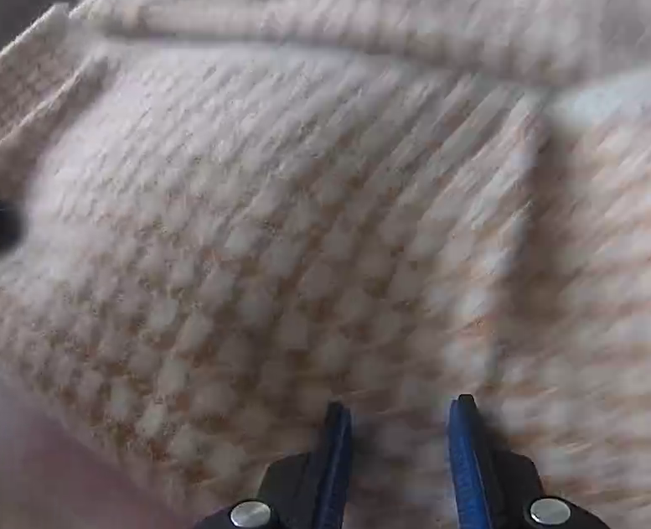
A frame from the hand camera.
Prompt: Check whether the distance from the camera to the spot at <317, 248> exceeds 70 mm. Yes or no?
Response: Yes.

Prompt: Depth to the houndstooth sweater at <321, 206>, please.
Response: I'd say 142 mm.

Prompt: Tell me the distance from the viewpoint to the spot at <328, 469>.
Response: Its depth is about 90 mm.

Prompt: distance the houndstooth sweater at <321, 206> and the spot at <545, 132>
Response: Somewhere around 77 mm.

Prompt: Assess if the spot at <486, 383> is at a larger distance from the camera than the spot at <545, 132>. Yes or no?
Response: No.

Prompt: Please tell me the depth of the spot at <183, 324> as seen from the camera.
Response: Estimated at 131 mm.

